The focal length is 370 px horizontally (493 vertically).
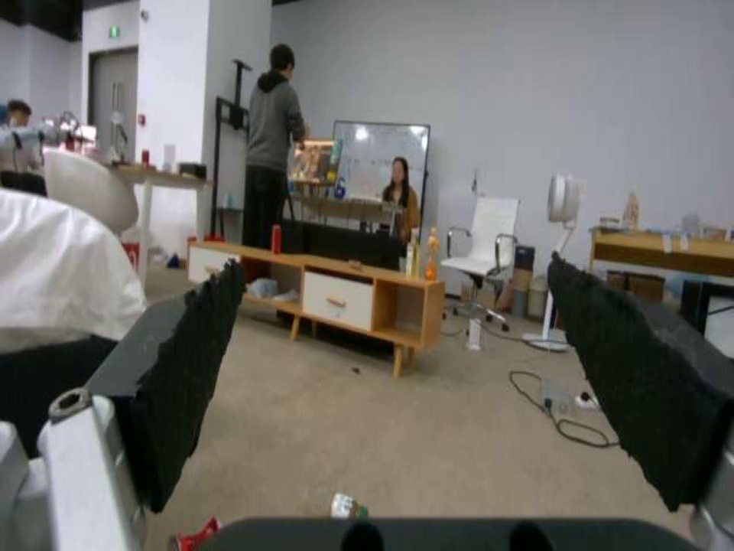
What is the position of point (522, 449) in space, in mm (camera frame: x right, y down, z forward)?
(627, 536, 1492)

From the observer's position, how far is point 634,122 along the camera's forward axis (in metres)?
3.80

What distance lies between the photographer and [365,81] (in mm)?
4988

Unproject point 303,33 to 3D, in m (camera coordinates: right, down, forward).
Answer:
(-0.933, -2.596, 5.311)

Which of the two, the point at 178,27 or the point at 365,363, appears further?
the point at 178,27

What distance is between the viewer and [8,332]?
2.195 ft

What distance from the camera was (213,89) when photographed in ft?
13.10

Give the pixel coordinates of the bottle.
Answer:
(347, 506)

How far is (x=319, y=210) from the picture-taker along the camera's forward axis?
11.732 feet

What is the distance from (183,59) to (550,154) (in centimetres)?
413.2

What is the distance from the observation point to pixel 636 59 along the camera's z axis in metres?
3.77

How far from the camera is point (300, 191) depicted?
3625 millimetres

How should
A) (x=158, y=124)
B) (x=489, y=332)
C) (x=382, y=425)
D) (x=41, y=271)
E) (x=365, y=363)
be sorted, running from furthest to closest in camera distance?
(x=158, y=124) → (x=489, y=332) → (x=365, y=363) → (x=382, y=425) → (x=41, y=271)

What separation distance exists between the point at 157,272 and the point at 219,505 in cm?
306.4

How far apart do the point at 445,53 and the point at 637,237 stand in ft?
8.69

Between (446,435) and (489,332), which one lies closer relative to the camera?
(446,435)

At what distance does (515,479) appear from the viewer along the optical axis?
129.9 cm

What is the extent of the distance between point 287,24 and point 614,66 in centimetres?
423.4
